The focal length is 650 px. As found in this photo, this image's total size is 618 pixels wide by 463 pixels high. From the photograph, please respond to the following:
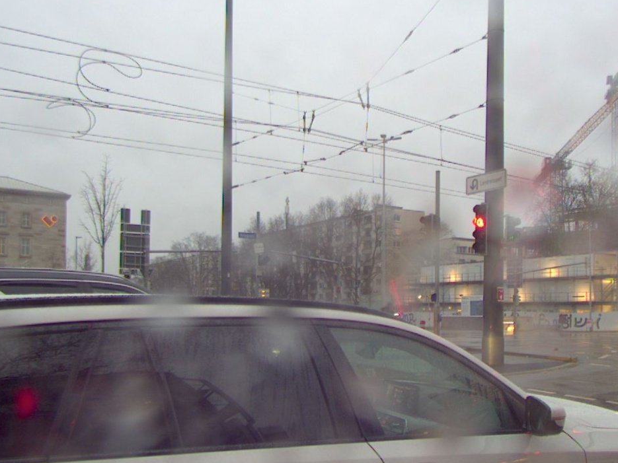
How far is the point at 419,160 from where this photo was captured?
15.3m

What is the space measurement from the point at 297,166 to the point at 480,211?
816cm

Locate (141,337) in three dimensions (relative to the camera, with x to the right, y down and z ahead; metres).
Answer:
(-0.55, 0.34, 2.11)

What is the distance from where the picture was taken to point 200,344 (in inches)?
85.6

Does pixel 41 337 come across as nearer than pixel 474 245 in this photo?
Yes

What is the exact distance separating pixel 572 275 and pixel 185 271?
81.5 meters

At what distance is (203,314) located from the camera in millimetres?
2154

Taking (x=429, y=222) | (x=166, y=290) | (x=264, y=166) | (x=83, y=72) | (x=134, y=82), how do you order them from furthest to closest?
1. (x=264, y=166)
2. (x=429, y=222)
3. (x=166, y=290)
4. (x=134, y=82)
5. (x=83, y=72)

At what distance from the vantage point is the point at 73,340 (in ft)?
6.47

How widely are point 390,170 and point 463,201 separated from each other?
5.98ft

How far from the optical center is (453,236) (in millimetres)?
15363

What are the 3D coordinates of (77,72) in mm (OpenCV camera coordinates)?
(-734, -482, 2101)

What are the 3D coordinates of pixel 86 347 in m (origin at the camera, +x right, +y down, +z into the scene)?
(-0.69, 0.34, 1.98)

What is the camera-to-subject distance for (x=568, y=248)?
255 ft

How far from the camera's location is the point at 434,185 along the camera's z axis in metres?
15.5

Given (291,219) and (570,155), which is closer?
(570,155)

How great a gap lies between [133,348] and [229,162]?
2154 centimetres

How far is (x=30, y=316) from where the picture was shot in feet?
6.23

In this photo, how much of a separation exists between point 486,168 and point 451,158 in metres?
0.81

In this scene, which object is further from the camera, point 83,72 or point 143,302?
point 143,302

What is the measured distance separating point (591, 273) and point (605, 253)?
379 centimetres

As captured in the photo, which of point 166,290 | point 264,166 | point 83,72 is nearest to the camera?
point 83,72

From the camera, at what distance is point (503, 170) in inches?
575
